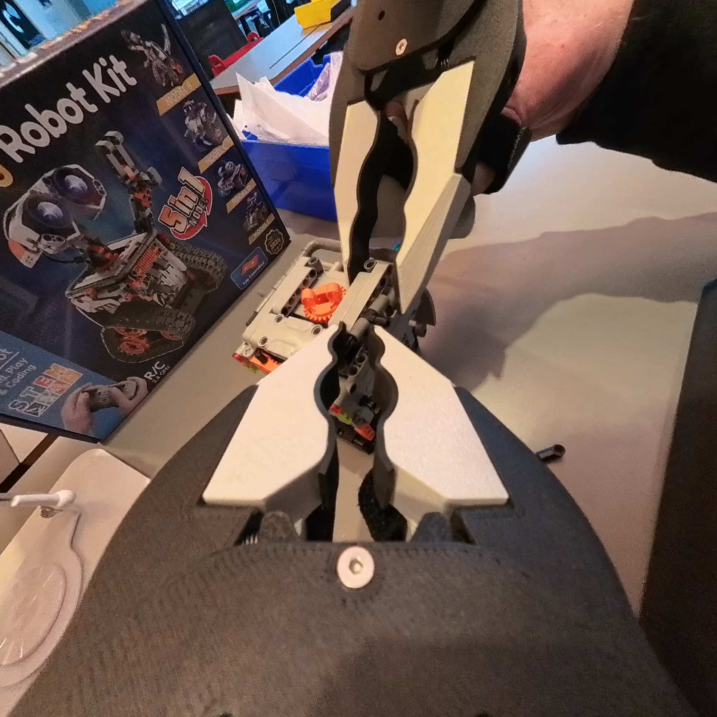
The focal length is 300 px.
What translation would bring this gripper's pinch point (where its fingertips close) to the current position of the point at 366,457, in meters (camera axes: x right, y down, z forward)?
(0.006, 0.092, 0.081)

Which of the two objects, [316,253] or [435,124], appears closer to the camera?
[435,124]

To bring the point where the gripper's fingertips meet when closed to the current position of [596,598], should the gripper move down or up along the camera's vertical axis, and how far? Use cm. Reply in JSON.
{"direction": "down", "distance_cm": 5.4}

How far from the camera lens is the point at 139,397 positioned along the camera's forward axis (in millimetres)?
327

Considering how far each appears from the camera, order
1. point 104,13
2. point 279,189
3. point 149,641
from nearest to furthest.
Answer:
point 149,641
point 104,13
point 279,189

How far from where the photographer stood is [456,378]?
243mm

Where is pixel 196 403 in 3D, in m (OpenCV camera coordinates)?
(-0.166, 0.046, 0.308)

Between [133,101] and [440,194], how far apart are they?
0.26 m

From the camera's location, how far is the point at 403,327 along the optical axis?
0.596 ft

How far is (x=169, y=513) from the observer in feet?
0.20

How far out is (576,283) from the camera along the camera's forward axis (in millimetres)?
255

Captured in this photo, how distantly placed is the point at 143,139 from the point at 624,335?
40.4cm

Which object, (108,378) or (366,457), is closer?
(366,457)

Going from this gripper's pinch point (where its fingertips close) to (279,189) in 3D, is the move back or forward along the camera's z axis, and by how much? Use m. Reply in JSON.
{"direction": "forward", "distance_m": 0.257}

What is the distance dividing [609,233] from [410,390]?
0.30 meters

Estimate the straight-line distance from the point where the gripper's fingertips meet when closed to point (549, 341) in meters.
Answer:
0.17

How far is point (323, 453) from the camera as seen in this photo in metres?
0.07

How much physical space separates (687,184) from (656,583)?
1.086 feet

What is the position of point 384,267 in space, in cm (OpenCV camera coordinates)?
(1.4, -5.0, 16.6)

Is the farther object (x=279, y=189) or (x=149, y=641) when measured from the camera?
(x=279, y=189)

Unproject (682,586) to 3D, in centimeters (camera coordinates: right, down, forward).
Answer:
(15.5, 10.9, 14.4)

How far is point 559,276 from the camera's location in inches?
10.35

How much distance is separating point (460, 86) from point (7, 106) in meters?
0.27

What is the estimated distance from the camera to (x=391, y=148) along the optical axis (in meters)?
0.16

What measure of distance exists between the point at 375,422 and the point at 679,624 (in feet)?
0.55

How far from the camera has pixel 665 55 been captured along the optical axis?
0.14m

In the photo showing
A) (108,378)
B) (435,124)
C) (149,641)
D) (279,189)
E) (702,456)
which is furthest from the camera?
(279,189)
